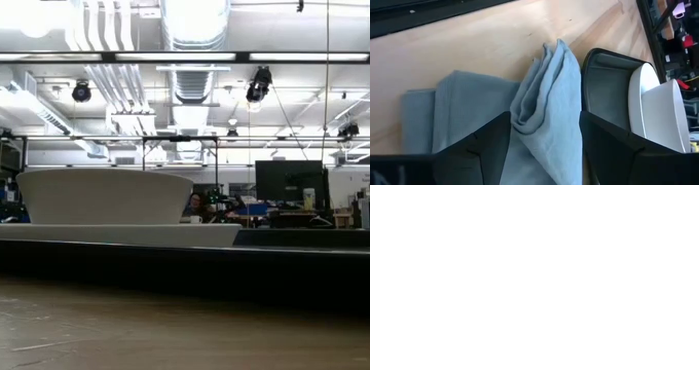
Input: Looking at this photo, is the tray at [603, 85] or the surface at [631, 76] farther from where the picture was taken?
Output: surface at [631, 76]
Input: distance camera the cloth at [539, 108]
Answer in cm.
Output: 11.4
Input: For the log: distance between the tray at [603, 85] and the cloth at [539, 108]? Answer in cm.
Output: 19.2
